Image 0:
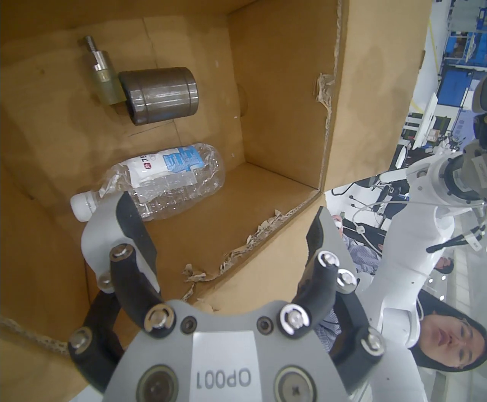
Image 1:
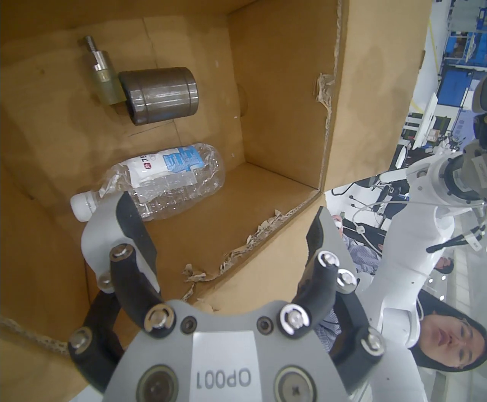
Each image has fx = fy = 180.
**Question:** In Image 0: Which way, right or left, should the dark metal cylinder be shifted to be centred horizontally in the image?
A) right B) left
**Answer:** A) right

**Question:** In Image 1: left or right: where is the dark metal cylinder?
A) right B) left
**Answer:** B) left

